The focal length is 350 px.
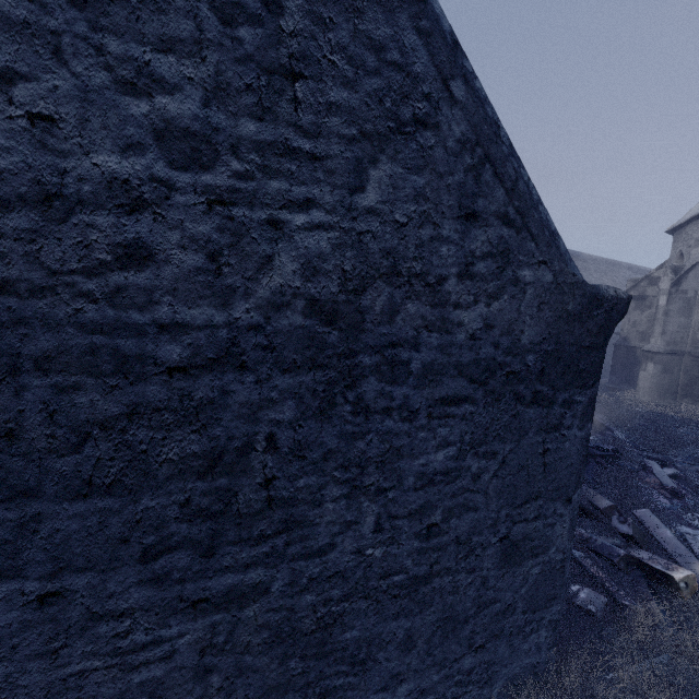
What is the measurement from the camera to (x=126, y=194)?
1360 mm

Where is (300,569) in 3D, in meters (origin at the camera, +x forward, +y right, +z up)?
(1.88, -0.26, -1.18)

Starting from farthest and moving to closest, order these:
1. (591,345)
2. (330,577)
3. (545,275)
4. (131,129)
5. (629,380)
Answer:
1. (629,380)
2. (591,345)
3. (545,275)
4. (330,577)
5. (131,129)

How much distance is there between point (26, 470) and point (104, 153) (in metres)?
1.26

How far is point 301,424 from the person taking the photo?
177cm

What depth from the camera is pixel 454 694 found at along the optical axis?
236 centimetres

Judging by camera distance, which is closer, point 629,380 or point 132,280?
point 132,280

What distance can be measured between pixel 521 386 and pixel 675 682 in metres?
2.76

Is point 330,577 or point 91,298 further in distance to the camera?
point 330,577

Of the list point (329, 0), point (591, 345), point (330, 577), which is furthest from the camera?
point (591, 345)

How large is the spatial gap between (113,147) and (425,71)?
1.47 m

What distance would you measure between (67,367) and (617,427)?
12508mm

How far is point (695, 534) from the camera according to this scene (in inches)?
205

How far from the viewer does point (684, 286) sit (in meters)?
13.1

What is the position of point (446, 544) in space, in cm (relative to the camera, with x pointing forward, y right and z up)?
(222, 61, -124)

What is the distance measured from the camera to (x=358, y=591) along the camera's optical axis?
6.64 feet

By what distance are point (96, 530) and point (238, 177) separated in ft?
5.33

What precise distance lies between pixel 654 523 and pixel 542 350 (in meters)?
4.37

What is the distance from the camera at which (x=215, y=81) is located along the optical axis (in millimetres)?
1415

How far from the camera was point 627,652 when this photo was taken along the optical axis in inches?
116

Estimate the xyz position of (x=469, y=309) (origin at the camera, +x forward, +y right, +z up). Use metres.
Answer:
(2.03, 0.70, 0.23)

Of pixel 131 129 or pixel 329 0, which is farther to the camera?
pixel 329 0

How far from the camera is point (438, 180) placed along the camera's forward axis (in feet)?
6.04
